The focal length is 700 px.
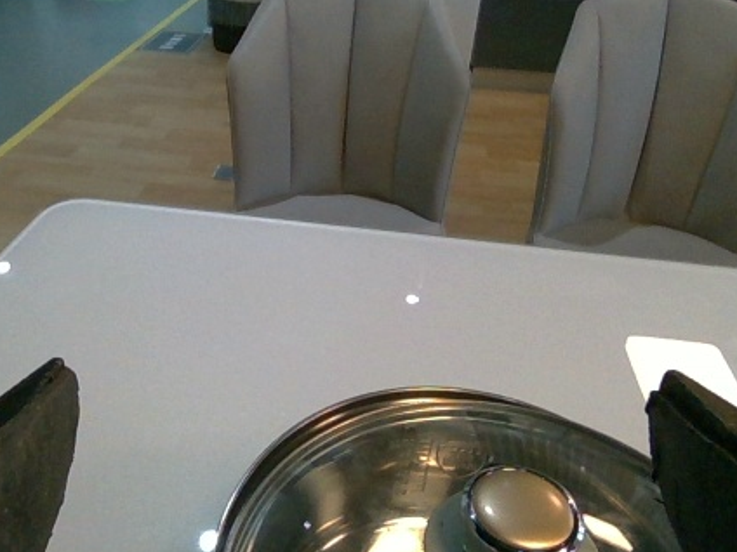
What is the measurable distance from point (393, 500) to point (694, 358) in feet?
1.373

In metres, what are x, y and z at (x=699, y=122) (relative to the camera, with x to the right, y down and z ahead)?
(0.642, -0.302, 1.405)

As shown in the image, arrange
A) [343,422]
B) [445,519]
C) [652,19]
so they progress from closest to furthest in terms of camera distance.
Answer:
[445,519], [343,422], [652,19]

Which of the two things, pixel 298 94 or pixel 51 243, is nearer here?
pixel 51 243

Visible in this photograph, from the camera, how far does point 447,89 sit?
52.65 inches

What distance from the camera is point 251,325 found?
0.673m

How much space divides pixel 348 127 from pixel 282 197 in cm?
20.9

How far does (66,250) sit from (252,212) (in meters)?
0.731

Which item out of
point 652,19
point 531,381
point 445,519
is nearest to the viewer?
point 445,519

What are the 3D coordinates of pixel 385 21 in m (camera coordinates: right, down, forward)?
(0.032, -0.512, 1.380)

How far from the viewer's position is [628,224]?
150.7cm

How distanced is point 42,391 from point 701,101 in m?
1.512

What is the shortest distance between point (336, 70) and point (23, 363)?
997mm

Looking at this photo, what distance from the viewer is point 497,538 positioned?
26.8cm

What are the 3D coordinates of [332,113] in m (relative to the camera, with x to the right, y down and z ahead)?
(-0.077, -0.347, 1.465)

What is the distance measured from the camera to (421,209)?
1468mm

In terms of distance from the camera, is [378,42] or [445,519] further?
[378,42]

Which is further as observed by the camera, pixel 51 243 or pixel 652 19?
pixel 652 19

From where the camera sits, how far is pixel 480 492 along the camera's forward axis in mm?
284

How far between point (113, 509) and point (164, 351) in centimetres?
17.4

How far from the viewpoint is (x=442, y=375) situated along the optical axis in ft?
2.110

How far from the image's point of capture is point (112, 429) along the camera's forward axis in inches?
21.59

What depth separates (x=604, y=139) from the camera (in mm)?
1407
